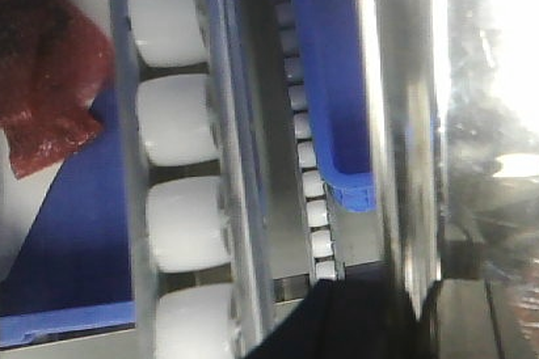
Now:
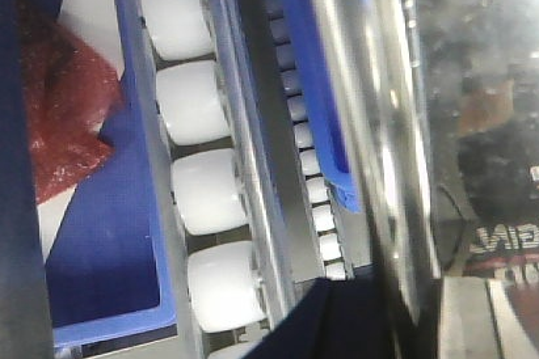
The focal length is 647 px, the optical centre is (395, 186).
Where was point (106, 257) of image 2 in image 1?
[89, 238]
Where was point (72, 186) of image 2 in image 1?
[58, 162]
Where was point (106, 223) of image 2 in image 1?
[92, 202]
